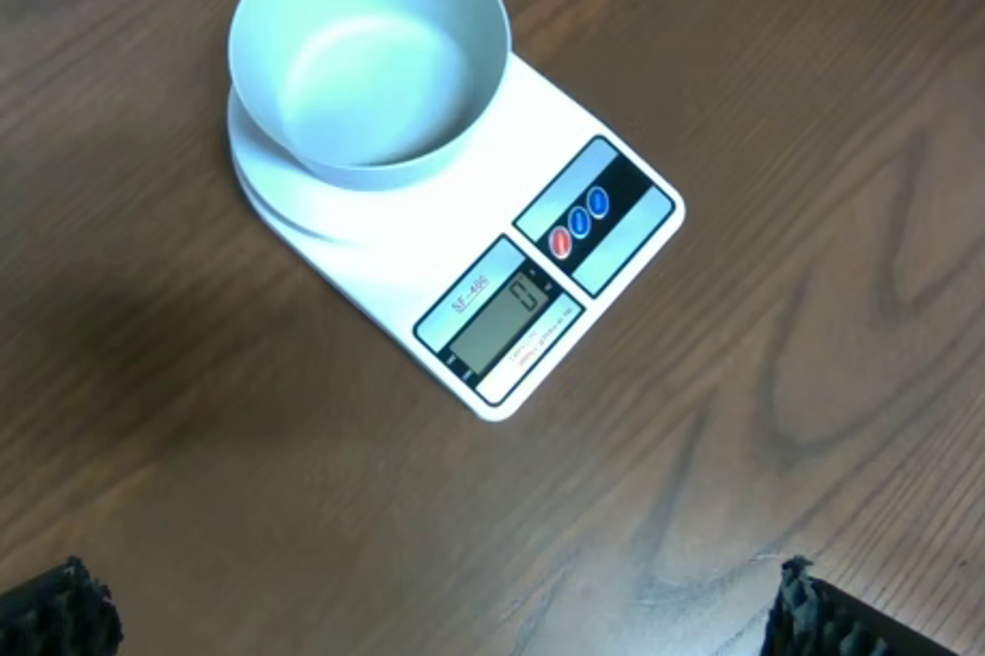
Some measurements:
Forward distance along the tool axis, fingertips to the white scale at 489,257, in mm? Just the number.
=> 259
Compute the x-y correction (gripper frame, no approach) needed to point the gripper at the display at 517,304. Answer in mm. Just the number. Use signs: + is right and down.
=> [35, 50]
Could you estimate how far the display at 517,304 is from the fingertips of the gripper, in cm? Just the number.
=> 25.5
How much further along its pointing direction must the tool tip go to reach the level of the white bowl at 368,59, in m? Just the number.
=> 0.304
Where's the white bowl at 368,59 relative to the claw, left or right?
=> left
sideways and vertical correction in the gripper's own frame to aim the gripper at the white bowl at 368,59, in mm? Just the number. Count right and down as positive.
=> [-37, -58]
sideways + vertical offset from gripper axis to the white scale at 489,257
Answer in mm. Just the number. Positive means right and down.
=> [22, 29]
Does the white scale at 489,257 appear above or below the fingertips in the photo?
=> above
